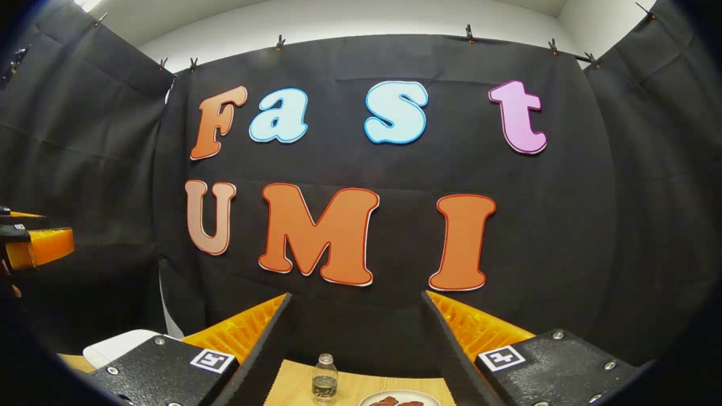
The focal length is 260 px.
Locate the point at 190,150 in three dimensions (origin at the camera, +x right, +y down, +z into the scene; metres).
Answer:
(-0.650, -0.210, 0.802)

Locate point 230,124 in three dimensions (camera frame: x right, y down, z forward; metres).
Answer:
(-0.459, -0.303, 0.776)

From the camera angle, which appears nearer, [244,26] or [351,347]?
[351,347]

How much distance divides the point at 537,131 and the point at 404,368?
0.906 m

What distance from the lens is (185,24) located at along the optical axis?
1.120 meters

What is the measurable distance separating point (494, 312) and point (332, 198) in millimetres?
595

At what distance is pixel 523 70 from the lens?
63.0 centimetres

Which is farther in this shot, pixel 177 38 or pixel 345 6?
pixel 177 38

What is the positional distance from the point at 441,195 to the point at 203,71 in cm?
112.5

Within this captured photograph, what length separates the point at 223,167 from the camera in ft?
2.511

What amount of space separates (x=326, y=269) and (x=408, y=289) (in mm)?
230

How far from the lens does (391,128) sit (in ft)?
2.214

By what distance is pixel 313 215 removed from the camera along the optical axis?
2.296 ft

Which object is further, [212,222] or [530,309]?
[212,222]

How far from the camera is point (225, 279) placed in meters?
0.753

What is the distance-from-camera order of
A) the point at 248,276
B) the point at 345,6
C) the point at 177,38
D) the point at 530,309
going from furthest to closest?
the point at 177,38 > the point at 345,6 > the point at 248,276 > the point at 530,309

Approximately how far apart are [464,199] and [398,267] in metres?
0.267

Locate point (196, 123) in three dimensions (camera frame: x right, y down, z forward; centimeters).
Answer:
(-64.1, -33.5, 80.5)

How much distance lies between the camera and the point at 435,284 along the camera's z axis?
0.638 meters

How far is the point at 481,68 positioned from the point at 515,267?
69.6 cm

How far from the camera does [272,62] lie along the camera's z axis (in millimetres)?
772

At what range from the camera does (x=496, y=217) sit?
62.0cm

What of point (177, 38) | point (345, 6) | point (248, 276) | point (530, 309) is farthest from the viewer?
point (177, 38)
